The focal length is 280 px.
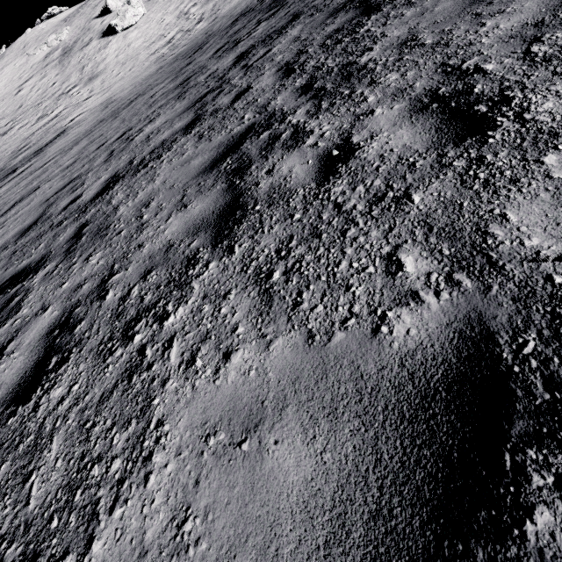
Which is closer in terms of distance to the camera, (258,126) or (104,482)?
(104,482)

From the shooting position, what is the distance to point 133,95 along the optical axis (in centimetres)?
1416

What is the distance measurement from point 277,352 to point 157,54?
30.1 metres

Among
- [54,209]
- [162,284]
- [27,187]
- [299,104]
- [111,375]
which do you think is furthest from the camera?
[27,187]

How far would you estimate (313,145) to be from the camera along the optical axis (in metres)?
3.00

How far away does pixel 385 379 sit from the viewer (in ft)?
4.22

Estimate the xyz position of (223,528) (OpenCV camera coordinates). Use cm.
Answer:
(-24, 104, 118)

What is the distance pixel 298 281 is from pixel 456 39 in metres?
3.51

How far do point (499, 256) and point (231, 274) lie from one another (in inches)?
66.5

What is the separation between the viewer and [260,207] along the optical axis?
265 centimetres

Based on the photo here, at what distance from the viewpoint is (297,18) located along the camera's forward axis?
8234 mm

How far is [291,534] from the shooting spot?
42.5 inches

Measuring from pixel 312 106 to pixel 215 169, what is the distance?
1.50m

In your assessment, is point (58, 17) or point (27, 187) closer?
point (27, 187)

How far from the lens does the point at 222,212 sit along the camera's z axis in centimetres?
290

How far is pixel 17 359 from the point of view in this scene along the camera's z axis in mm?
2715

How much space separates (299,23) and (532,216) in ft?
29.6

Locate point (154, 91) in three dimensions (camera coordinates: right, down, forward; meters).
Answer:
(-5.17, -7.77, 11.54)

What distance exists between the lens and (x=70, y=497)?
61.4 inches

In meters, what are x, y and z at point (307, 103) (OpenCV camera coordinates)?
(0.36, -2.42, 3.82)

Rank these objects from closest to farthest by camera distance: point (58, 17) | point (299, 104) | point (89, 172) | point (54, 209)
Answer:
point (299, 104)
point (54, 209)
point (89, 172)
point (58, 17)

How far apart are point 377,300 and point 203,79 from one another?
979cm
